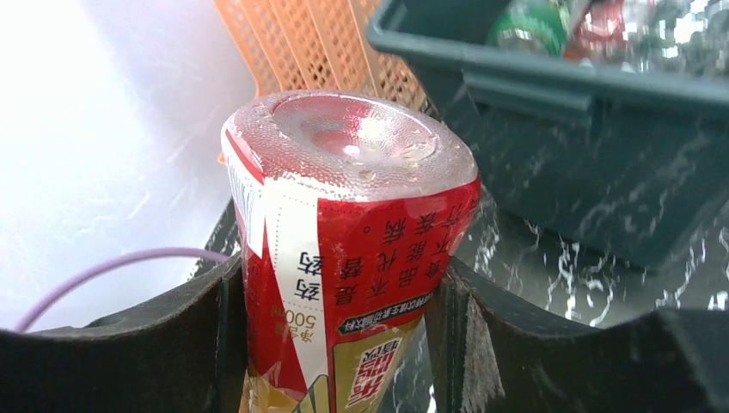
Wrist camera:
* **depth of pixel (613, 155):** 24.3 centimeters
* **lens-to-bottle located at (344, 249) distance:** 8.5 centimeters
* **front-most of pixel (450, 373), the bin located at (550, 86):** Pixel (450, 373)
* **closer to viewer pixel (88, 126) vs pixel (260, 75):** Pixel (88, 126)
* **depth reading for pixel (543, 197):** 38.8 centimeters
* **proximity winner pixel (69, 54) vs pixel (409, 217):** Pixel (409, 217)
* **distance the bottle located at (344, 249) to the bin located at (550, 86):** 17.2 centimeters
